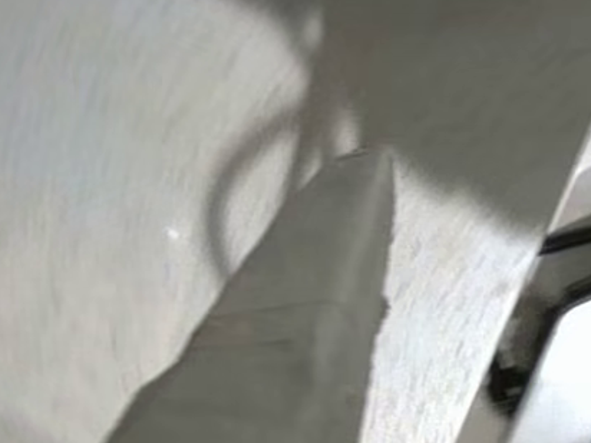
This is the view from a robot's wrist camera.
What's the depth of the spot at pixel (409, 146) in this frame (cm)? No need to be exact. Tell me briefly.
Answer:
The spot at pixel (409, 146) appears at a camera distance of 31 cm.
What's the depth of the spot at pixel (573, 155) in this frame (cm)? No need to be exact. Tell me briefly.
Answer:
The spot at pixel (573, 155) appears at a camera distance of 29 cm.
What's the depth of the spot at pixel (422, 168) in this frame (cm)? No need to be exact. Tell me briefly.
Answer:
The spot at pixel (422, 168) appears at a camera distance of 31 cm.
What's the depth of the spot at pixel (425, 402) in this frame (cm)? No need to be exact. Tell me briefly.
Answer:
The spot at pixel (425, 402) appears at a camera distance of 34 cm.
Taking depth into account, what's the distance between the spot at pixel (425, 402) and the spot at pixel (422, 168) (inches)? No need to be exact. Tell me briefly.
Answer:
distance from the spot at pixel (425, 402) to the spot at pixel (422, 168) is roughly 3 in
